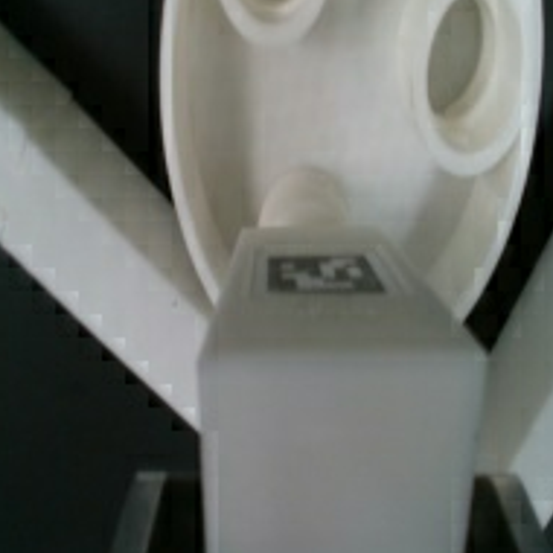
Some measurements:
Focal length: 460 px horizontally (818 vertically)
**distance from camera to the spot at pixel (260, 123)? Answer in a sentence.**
From the look of it, the spot at pixel (260, 123) is 5.7 inches from the camera.

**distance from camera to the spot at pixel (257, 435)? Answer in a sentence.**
From the look of it, the spot at pixel (257, 435) is 2.4 inches from the camera.

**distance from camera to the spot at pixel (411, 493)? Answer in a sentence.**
From the look of it, the spot at pixel (411, 493) is 2.5 inches from the camera.

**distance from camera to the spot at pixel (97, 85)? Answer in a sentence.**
From the look of it, the spot at pixel (97, 85) is 6.0 inches from the camera.

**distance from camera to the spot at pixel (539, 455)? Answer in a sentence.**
From the look of it, the spot at pixel (539, 455) is 5.8 inches from the camera.

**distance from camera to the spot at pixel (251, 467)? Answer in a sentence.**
From the look of it, the spot at pixel (251, 467) is 2.5 inches from the camera.

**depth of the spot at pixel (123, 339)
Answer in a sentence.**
Measured from the camera, the spot at pixel (123, 339) is 5.4 inches away.

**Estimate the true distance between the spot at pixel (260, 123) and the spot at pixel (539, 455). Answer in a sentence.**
The straight-line distance between the spot at pixel (260, 123) and the spot at pixel (539, 455) is 4.2 inches.

